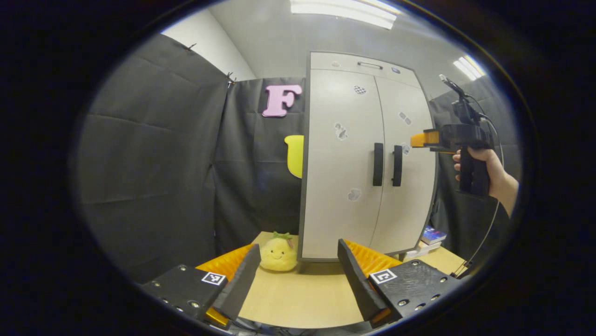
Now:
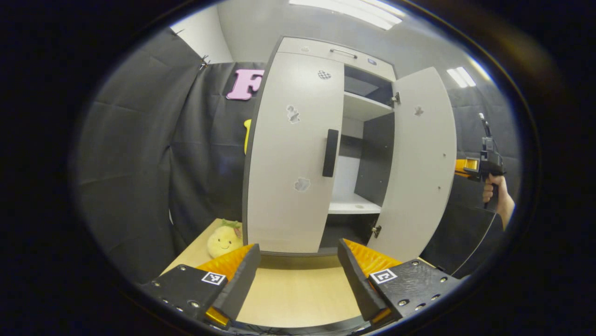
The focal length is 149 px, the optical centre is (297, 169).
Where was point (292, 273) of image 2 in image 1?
[340, 279]
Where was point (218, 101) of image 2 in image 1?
[255, 118]
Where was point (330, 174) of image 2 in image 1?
[380, 183]
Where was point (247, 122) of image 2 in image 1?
[287, 138]
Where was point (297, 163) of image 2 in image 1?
[349, 176]
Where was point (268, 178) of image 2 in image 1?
[324, 192]
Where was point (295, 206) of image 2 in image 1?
[349, 216]
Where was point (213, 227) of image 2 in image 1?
[262, 239]
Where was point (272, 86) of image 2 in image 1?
[315, 104]
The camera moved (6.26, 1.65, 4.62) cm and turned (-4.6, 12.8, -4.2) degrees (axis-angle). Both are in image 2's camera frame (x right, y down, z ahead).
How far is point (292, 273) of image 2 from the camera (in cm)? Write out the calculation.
In image 1: (340, 279)
Lens distortion: too large to triangulate
Depth ≈ 49.7 cm
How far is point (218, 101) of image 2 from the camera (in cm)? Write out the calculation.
In image 1: (255, 118)
Lens distortion: too large to triangulate
Depth ≈ 80.3 cm
